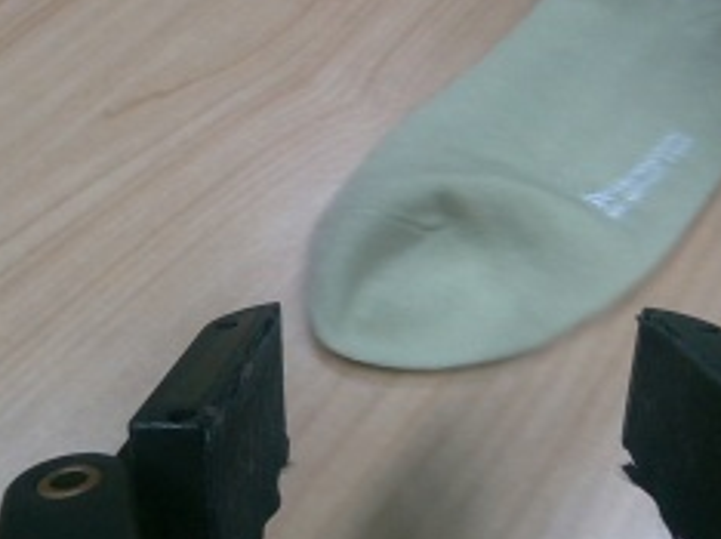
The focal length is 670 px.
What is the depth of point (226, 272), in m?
0.165
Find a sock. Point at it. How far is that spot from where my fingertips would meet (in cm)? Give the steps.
Where the fingertips would meet: pixel (458, 374), depth: about 11.2 cm
Sock: pixel (519, 204), depth: about 17.7 cm
Ahead = object depth - fingertip depth = 17.7 - 11.2 = 6.5 cm
Right of the fingertips: about 2.2 cm
Down from the fingertips: about -4.1 cm
Distance = sqrt(ahead^2 + right^2 + down^2) = sqrt(6.5^2 + 2.2^2 + (-4.1)^2) = 8.0 cm
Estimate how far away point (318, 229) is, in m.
0.172
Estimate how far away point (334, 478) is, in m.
0.146
